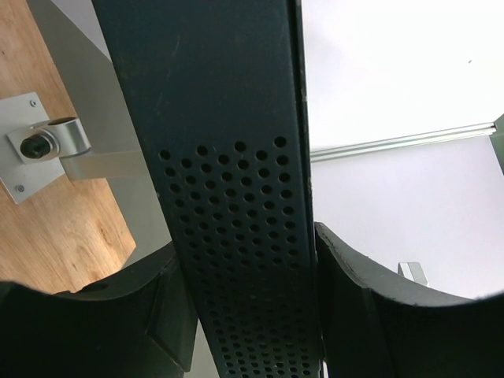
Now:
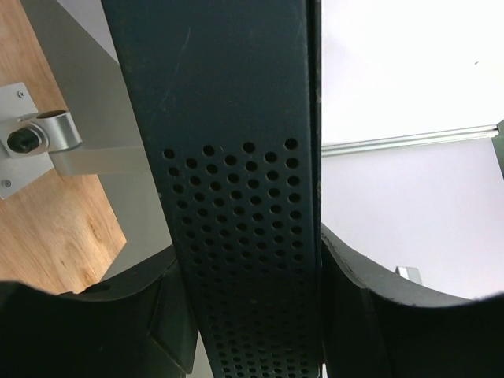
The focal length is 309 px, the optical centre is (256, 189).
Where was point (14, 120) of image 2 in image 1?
[27, 127]
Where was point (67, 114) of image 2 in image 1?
[76, 120]
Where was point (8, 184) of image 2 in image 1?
[21, 189]
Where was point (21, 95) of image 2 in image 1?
[34, 104]
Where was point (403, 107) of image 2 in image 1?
[402, 108]
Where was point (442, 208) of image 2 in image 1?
[444, 207]
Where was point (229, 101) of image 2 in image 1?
moved
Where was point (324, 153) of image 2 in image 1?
[326, 156]
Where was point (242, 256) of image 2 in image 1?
moved
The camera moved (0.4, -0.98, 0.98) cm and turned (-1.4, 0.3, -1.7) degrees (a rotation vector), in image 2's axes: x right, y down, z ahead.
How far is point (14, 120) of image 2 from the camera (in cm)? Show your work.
Same point in image 1: (27, 127)
Lens distortion: small
Corrected for the turn = (27, 127) rotated by (1.4, -0.3, 1.7) degrees = (25, 112)
Parallax in x = 25 - 14 = 11 px
Pixels from centre = 25 - 256 = -231 px
Depth = (focal length * move right - pixels from centre * move ahead) / parallax = (309 * 0.4 - (-231) * 0.98) / 11 = (123.6 - (-226.38)) / 11 = 349.98 / 11 = 31.8 cm
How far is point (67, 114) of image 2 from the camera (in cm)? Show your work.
Same point in image 1: (76, 120)
Lens distortion: small
Corrected for the turn = (76, 120) rotated by (1.4, -0.3, 1.7) degrees = (75, 106)
Parallax in x = 75 - 67 = 8 px, too small to triangulate
Depth by eye: about 31.3 cm
